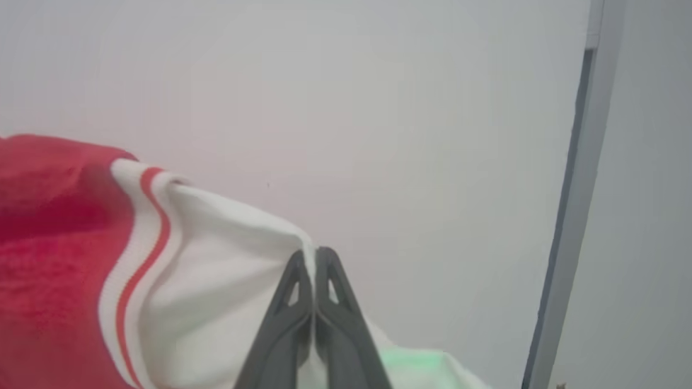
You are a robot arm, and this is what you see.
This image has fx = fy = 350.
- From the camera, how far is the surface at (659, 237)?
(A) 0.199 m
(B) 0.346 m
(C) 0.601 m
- B
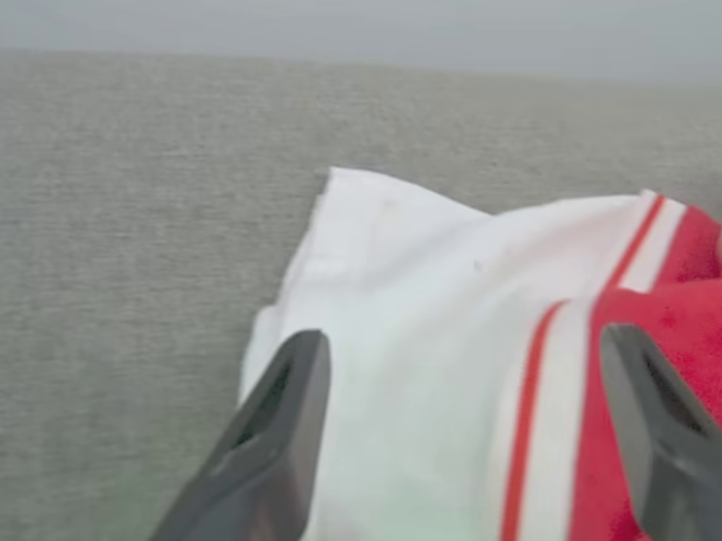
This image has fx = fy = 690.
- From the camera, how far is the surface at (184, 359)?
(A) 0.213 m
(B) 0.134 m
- A
